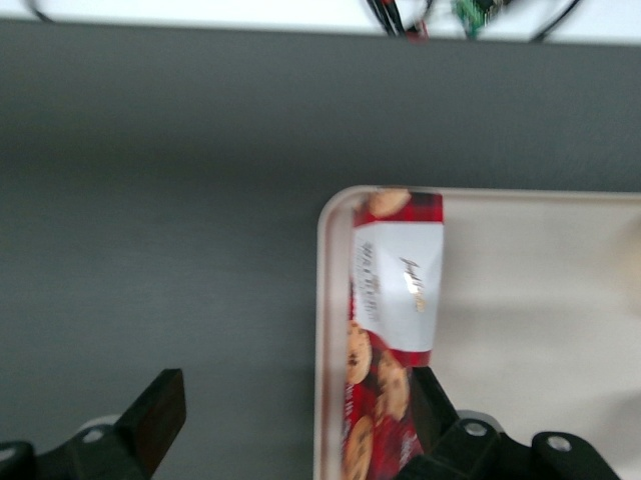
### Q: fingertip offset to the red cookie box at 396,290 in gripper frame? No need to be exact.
right 2in / up 1in / forward 2in

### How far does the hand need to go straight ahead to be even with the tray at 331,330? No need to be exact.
5in

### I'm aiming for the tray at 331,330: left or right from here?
right

